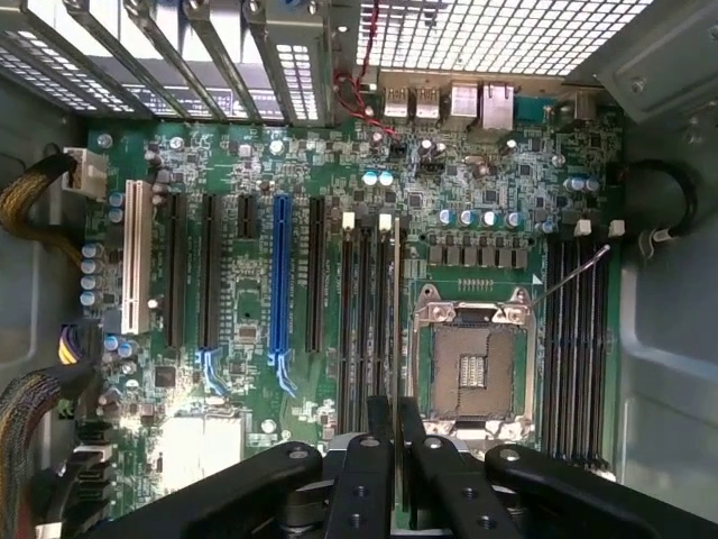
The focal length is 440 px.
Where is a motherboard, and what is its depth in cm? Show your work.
Position in the image: (283, 275)
Edges: (94, 319), (617, 290)
Apparent span = sqrt((617 - 94)**2 + (319 - 290)**2) = 524 px
Actual span ~ 31.5 cm
Distance from the camera = focal length * actual span / apparent span = 440 * 31.5 / 524 = 26.5 cm
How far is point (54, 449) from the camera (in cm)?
24.7
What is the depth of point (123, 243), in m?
0.26
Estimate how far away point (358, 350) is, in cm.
26.1
